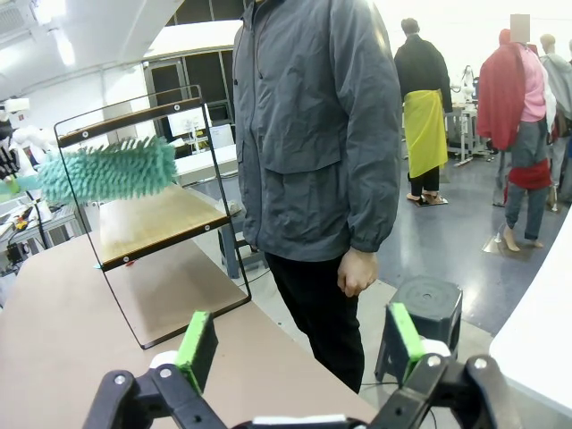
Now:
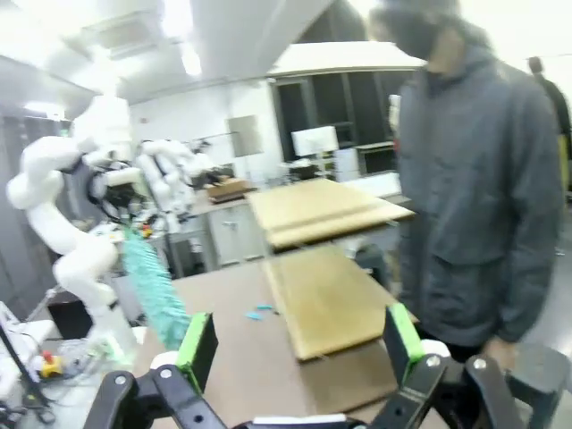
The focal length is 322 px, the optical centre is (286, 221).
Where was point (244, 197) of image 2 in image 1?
hidden
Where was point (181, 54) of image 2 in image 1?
[57, 42]
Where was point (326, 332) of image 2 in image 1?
[140, 240]
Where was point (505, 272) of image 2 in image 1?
[344, 176]
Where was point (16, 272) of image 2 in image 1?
out of view
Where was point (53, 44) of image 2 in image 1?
out of view
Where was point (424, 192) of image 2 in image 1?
[251, 111]
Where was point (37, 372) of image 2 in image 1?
out of view
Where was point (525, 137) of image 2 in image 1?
[341, 33]
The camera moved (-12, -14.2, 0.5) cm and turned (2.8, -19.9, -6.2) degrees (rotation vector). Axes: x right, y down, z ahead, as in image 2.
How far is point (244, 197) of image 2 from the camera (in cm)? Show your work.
In image 1: hidden, so can't triangulate
Depth by eye ≈ 253.0 cm
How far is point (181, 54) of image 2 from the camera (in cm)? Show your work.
In image 1: (57, 42)
Lens distortion: too large to triangulate
Depth by eye ≈ 390.9 cm
